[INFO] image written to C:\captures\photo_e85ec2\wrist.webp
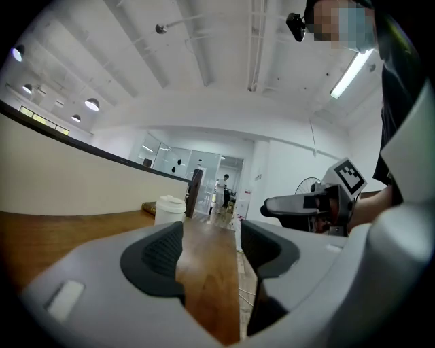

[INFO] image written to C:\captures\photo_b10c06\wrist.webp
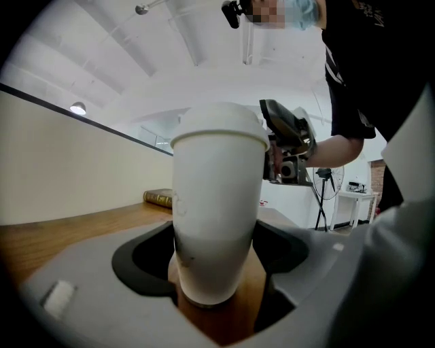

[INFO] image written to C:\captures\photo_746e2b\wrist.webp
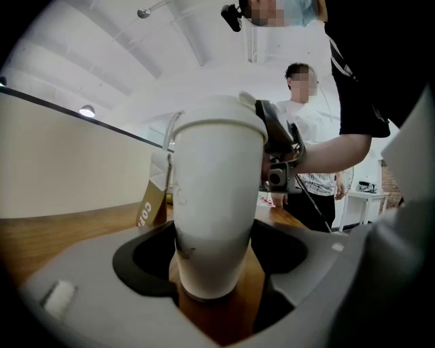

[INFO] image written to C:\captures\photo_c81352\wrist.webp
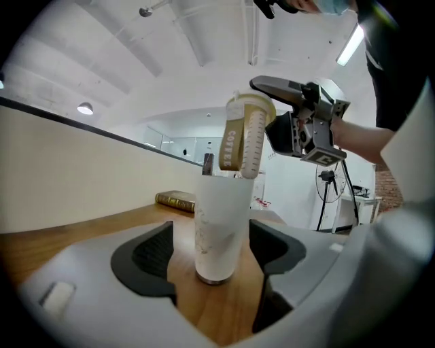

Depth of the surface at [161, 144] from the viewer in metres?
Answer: approximately 3.76 m
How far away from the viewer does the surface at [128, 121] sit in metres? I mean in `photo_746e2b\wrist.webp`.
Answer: approximately 2.45 m
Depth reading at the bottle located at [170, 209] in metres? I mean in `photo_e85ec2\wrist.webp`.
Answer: approximately 0.25 m
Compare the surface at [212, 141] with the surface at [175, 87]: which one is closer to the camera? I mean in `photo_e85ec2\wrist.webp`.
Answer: the surface at [175, 87]
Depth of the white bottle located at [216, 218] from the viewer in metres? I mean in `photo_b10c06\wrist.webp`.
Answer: approximately 0.06 m
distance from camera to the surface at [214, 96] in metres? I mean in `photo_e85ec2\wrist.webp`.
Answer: approximately 2.20 m
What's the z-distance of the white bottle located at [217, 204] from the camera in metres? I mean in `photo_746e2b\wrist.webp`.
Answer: approximately 0.06 m
